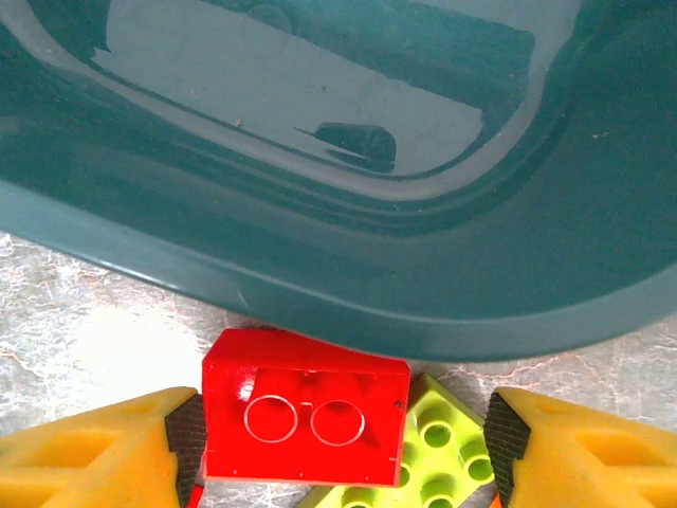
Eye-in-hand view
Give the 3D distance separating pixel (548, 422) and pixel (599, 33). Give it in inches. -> It comes to 3.2 inches.
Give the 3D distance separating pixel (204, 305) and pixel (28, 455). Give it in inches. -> It comes to 2.2 inches.
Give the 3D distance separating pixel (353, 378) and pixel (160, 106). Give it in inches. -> It comes to 3.2 inches.
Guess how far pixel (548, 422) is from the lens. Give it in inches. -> That's 2.8 inches.
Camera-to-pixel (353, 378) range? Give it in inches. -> About 3.8 inches from the camera.
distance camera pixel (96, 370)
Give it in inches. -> Around 4.7 inches.
